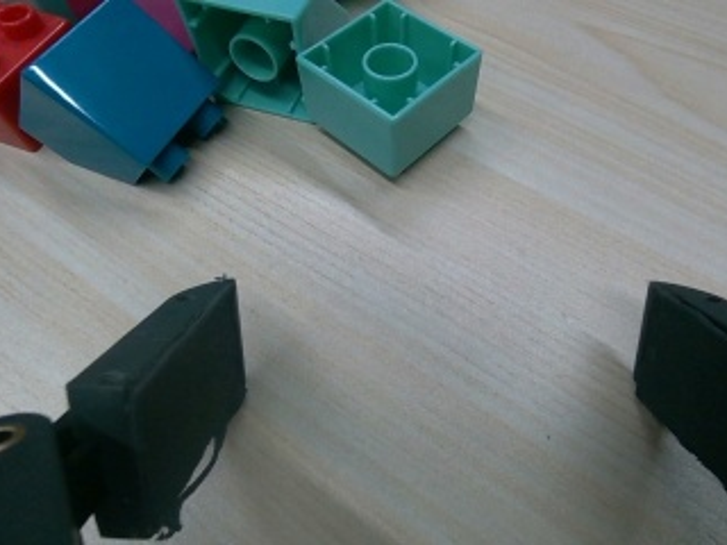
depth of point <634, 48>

14.9 centimetres

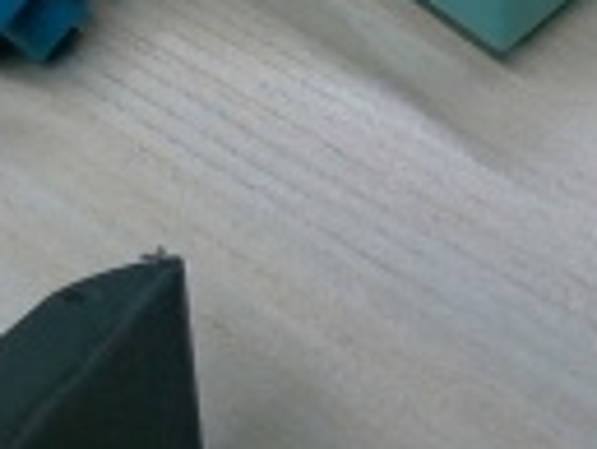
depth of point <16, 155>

13.2 centimetres

